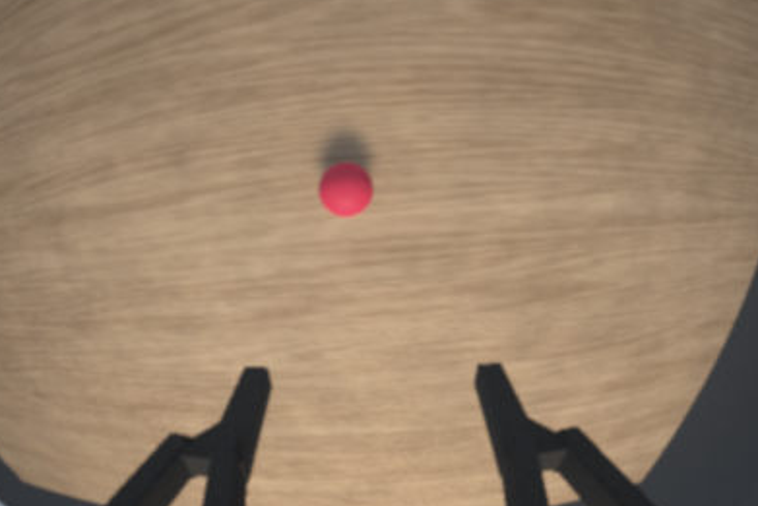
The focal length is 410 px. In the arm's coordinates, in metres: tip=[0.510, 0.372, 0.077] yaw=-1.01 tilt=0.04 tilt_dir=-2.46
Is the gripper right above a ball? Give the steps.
Ball: at (346, 189)
Going straight down, the gripper lands at: (369, 194)
Offset right in the image ≈ -0.015 m
Offset up in the image ≈ 0.007 m
Image right, in the arm's axes = (cos(yaw), sin(yaw)) = (cos(-1.01), sin(-1.01)) = (0.532, -0.847)
Image up, in the arm's axes = (-sin(yaw), cos(yaw)) = (0.847, 0.532)
Move = offset right × image right + offset up × image up = -0.015 × (0.532, -0.847) + 0.007 × (0.847, 0.532) = (-0.002, 0.016) m
Goal = tip + move = (0.510, 0.372) + (-0.002, 0.016) = (0.508, 0.388) m
Length of the move = √((-0.002)² + 0.016²) = 0.016 m
Lined up (within 0.02 m)? 0.016 < 0.02, so yes
